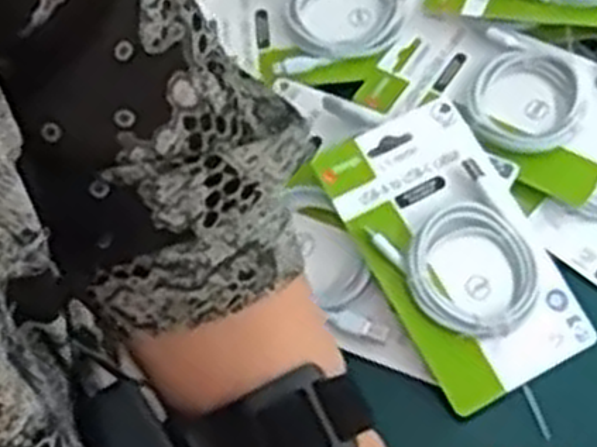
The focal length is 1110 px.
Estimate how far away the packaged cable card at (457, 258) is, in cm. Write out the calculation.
Edge pixels: (379, 125), (530, 381)
Real size: about 17.9 cm
Apparent size = sqrt((530 - 379)^2 + (381 - 125)^2) = 297 px
Distance = focal length * real size / apparent size = 1110 * 17.9 / 297 = 66.9 cm
